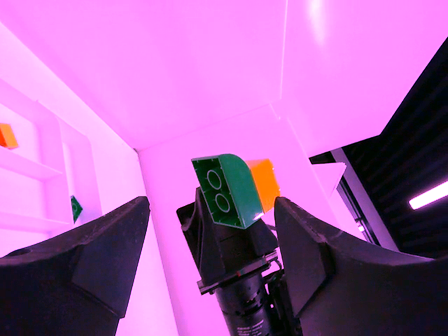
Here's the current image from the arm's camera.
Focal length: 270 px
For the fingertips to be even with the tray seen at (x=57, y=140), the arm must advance 9.0 inches.
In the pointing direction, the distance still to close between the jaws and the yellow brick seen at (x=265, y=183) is 0.8 inches.
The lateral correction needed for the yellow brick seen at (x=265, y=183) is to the right.
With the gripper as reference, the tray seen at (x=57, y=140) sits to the left.
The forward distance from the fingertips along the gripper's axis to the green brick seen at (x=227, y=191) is 0.5 inches.
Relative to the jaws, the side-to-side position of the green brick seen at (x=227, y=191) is 0.3 inches to the right.
